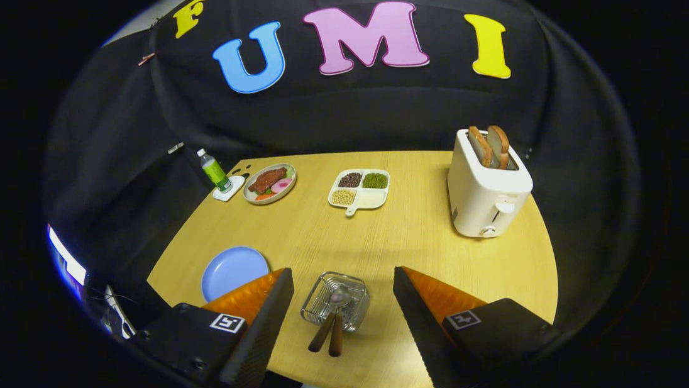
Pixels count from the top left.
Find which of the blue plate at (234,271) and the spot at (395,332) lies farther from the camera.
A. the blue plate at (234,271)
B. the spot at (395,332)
A
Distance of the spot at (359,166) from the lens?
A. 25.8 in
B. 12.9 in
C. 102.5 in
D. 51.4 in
A
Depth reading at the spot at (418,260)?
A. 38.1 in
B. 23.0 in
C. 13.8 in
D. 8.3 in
C
